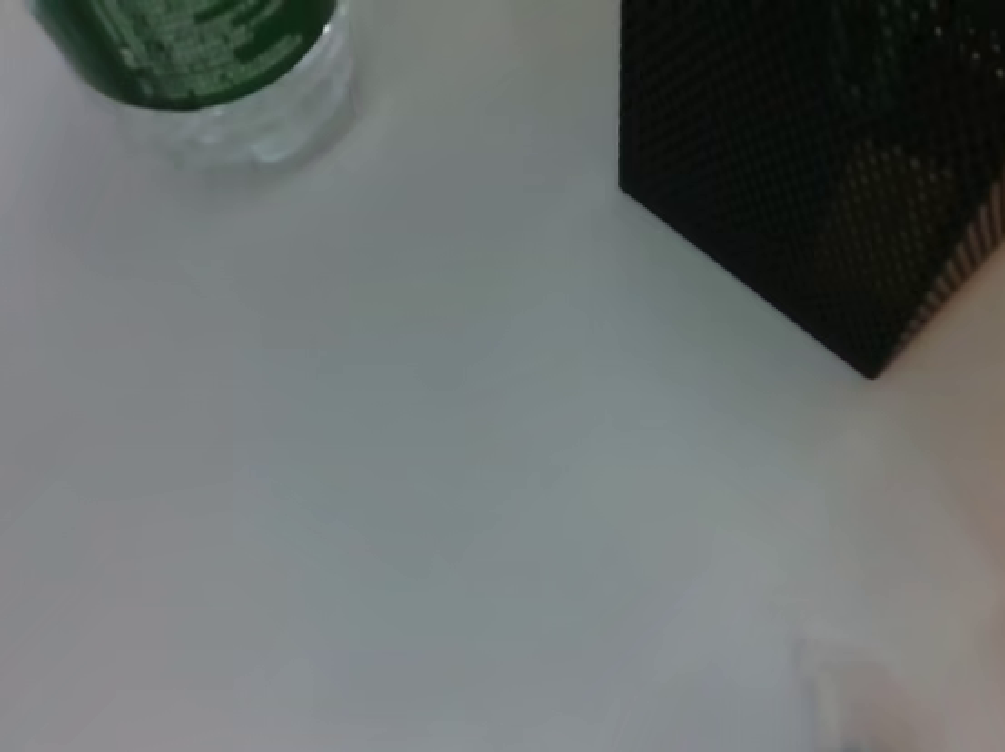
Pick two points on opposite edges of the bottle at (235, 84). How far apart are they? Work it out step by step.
Actual size ≈ 5.2 cm
Endpoints: (89, 84), (351, 84)
Apparent size = 351 - 89 = 262 px
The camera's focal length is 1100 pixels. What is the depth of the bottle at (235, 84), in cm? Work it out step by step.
Distance from the camera = focal length × actual size / apparent size = 1100 × 5.2 / 262 = 21.8 cm
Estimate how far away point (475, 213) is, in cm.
24.0
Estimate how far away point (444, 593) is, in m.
0.21
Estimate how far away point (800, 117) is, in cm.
17.6
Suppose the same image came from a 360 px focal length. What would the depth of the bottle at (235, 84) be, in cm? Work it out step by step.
Distance from the camera = focal length × actual size / apparent size = 360 × 5.2 / 262 = 7.1 cm
